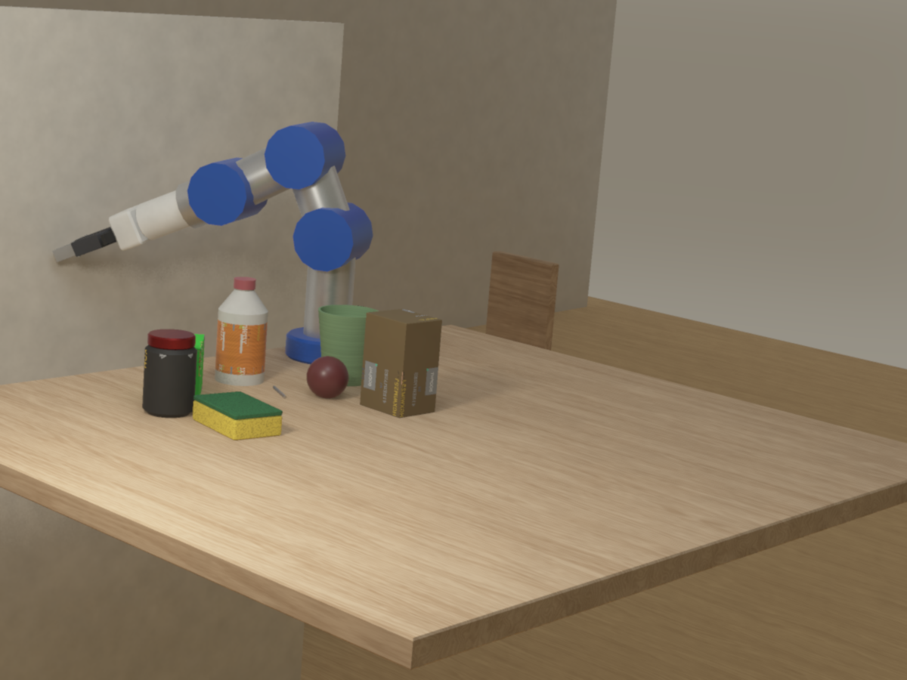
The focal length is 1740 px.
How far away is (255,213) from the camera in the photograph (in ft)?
8.489

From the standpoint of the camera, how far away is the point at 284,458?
2.039m

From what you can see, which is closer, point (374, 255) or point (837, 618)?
point (837, 618)

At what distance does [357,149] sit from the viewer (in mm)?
6089

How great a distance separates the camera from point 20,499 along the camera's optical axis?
8.900 ft

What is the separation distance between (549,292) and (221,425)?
349.4cm

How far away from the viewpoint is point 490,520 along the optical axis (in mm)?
1869

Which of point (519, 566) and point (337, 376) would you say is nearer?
point (519, 566)

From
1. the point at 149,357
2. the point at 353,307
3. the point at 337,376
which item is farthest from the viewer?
the point at 353,307

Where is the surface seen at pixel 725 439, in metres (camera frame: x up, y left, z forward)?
(-0.131, -0.358, 2.294)

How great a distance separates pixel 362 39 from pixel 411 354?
390.0 cm

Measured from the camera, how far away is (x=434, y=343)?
2282 millimetres

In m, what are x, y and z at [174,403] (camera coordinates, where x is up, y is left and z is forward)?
(-0.079, 0.347, 2.164)

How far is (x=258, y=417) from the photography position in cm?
210.8

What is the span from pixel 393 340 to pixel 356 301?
13.106 ft

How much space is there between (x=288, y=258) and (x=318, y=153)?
0.578 metres

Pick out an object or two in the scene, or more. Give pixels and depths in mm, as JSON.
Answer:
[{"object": "jar", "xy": [169, 373], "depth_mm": 2155}, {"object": "sponge", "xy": [237, 415], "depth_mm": 2089}]

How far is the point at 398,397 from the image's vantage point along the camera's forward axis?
226.1cm
